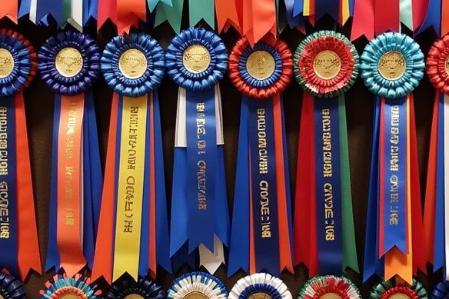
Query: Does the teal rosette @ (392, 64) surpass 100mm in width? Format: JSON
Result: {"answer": false}
